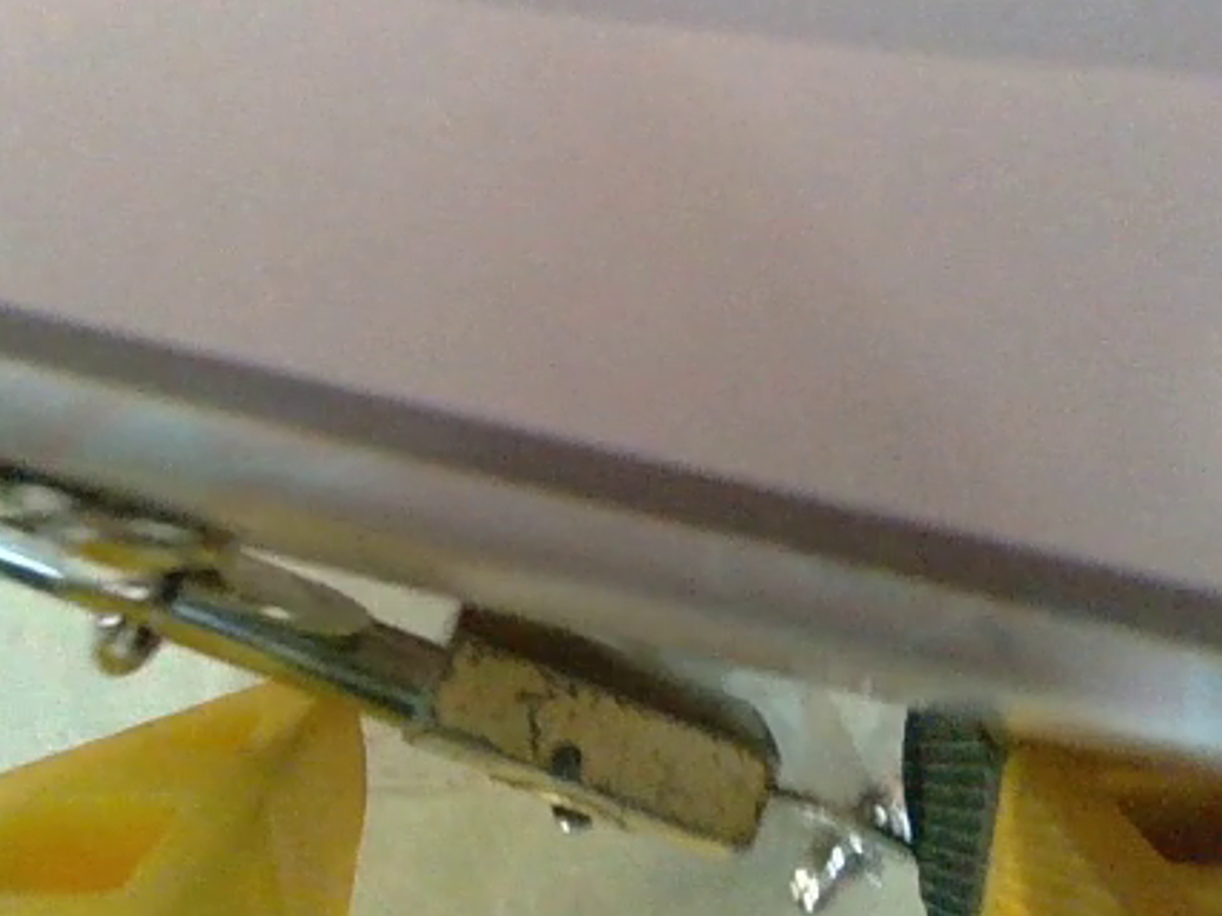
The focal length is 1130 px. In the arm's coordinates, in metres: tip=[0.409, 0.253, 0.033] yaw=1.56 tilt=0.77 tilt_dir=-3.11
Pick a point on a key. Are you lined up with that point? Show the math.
Key: pixel (845, 857)
Spot straight below the gripper: (634, 731)
Offset right in the picture ≈ 0.019 m
Offset up in the picture ≈ -0.013 m
Picture right, in the arm's axes = (cos(yaw), sin(yaw)) = (cos(1.56), sin(1.56)) = (0.011, 1.000)
Picture up, in the arm's axes = (-sin(yaw), cos(yaw)) = (-1.000, 0.011)
Move = offset right × picture right + offset up × picture up = 0.019 × (0.011, 1.000) + (-0.013) × (-1.000, 0.011) = (0.013, 0.019) m
Goal = tip + move = (0.409, 0.253) + (0.013, 0.019) = (0.422, 0.272) m
Distance to move = √(0.013² + 0.019²) = 0.023 m
Lined up (within 0.02 m)? 0.023 ≥ 0.02, so no
